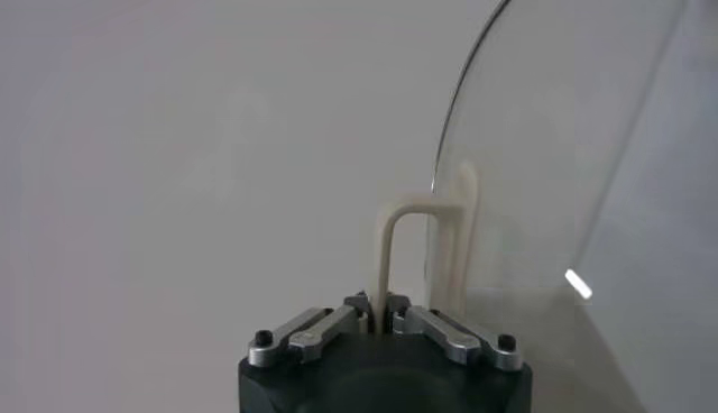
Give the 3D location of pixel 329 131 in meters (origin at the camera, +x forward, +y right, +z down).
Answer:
(0.509, -0.043, -0.105)

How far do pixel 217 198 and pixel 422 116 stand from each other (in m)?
0.33

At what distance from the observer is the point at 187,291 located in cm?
61.9

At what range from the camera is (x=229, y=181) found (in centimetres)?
56.1

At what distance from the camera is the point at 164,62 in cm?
49.0

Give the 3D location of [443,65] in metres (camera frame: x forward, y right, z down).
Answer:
(0.456, 0.103, -0.177)

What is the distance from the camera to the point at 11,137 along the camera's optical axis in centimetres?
52.9

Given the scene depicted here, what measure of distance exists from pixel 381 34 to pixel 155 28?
292 mm

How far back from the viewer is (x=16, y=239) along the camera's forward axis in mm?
585

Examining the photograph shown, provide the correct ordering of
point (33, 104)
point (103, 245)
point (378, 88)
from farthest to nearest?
point (103, 245)
point (33, 104)
point (378, 88)

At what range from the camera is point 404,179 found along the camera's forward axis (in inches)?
21.23

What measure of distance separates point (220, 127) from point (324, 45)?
19.2 cm

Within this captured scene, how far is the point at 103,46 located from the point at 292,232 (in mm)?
359

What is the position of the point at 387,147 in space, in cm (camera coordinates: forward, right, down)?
(51.6, 3.8, -8.5)

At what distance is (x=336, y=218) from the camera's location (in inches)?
22.75

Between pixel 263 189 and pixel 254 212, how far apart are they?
0.04 meters

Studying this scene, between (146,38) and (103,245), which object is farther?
(103,245)

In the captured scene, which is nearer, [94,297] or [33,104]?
[33,104]

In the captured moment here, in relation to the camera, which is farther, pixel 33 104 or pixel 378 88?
pixel 33 104

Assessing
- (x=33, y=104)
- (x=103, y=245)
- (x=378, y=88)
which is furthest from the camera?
(x=103, y=245)

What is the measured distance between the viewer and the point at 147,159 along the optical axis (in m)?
0.55

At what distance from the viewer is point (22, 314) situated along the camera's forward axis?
0.65 metres

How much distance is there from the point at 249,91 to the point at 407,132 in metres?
0.22
